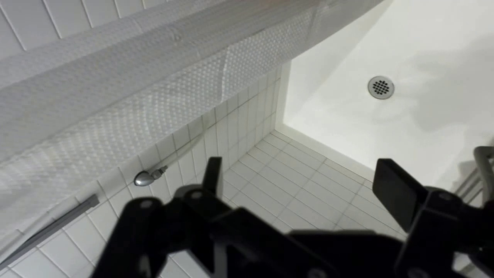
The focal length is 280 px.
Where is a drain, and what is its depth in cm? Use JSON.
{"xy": [379, 86], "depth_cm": 128.9}
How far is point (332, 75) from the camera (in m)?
1.415
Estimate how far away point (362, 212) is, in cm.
137.0
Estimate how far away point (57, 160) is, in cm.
32.2
